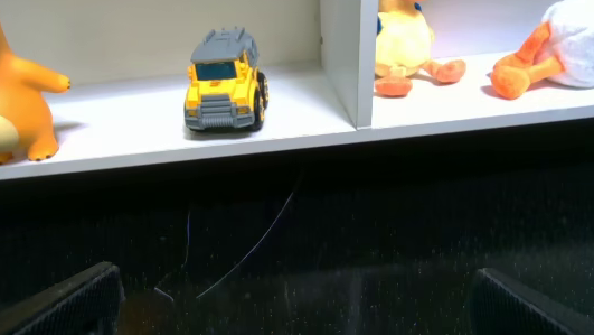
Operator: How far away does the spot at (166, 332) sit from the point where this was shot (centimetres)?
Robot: 25.2 centimetres or so.
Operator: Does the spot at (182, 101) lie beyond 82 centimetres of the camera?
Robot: no
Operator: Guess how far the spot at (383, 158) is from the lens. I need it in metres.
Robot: The depth is 0.447 metres.
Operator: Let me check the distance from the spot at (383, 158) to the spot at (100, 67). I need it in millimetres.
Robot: Roughly 366 millimetres in a straight line.
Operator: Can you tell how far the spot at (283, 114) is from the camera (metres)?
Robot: I'd estimate 0.331 metres.
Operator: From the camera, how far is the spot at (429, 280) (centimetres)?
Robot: Roughly 28.6 centimetres.
